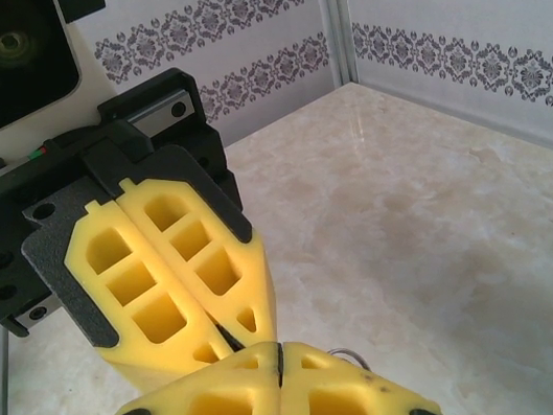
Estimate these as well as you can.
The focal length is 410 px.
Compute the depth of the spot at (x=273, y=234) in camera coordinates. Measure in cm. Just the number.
54.3
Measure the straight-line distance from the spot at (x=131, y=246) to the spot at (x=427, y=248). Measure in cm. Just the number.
40.3
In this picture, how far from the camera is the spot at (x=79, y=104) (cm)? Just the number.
13.9
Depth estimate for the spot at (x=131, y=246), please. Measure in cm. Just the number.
11.1
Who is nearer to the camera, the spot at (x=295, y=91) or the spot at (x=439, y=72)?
spot at (x=439, y=72)
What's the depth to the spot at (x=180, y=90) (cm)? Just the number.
16.1
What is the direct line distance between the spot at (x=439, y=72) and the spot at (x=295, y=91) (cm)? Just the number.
29.1
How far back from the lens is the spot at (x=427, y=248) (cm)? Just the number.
45.5
